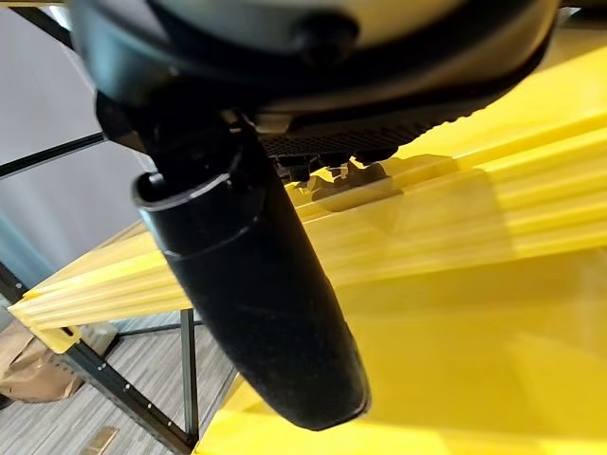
depth of the point at column 62, row 285 (cm): 30.8
true distance the point at column 461, row 160 to the point at column 62, row 285 (cm): 38.7
the point at column 83, row 20-the point at column 225, row 419 closer to camera: point at column 83, row 20
the point at column 535, row 440 z distance from camera (cm): 30.5
dist the point at column 83, row 20 to the point at column 328, row 143 (cm): 4.9
the point at column 328, row 143 vs the point at column 547, row 154 closest: point at column 328, row 143
